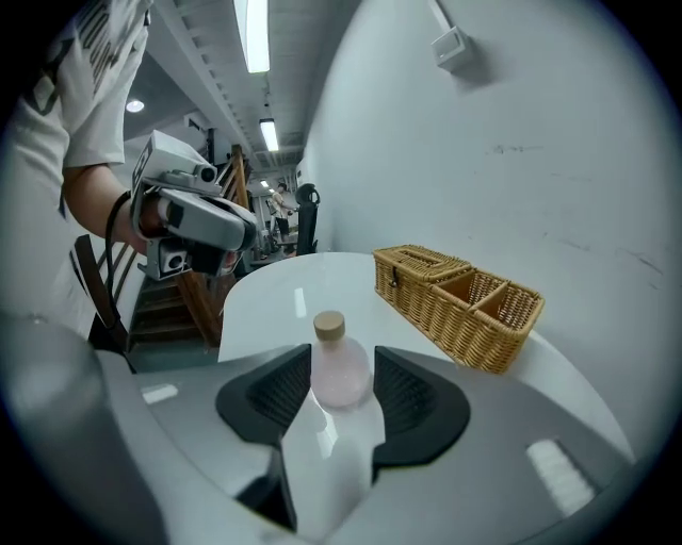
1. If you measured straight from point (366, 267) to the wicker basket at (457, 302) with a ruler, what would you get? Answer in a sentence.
The segment joining point (366, 267) and the wicker basket at (457, 302) has a length of 393 millimetres.
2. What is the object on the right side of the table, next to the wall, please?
A wicker basket
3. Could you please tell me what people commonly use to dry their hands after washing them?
A towel
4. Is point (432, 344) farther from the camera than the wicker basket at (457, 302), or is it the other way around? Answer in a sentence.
Comparing the wicker basket at (457, 302) and point (432, 344), the more distant object is point (432, 344).
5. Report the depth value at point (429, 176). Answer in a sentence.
In this image, the depth of point (429, 176) is roughly 416 millimetres.
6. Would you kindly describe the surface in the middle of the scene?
It is a smooth, white tabletop with a rounded edge.
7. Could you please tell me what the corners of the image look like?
Dark, with a rounded fisheye border
